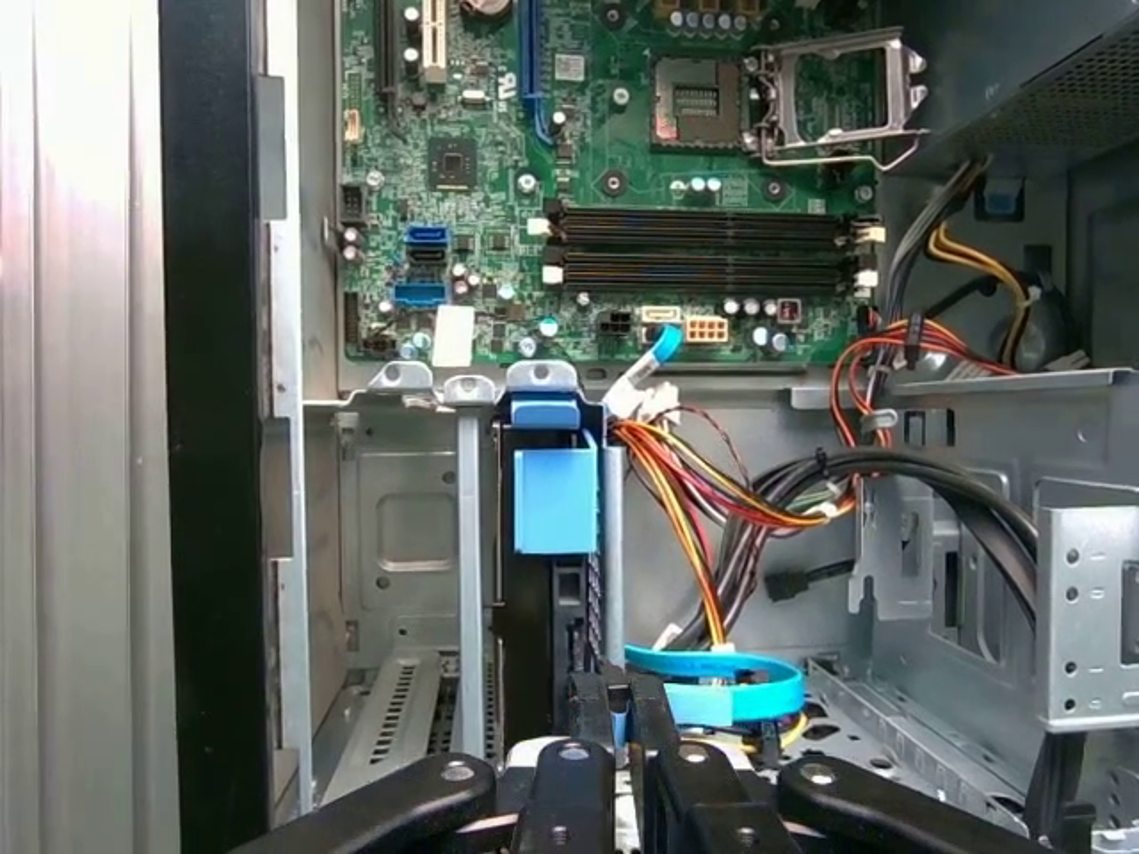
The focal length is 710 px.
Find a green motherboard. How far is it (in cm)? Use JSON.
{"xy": [552, 173], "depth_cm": 31.7}
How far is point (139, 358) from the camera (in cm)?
31.7
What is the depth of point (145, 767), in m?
0.322
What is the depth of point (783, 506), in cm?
29.9
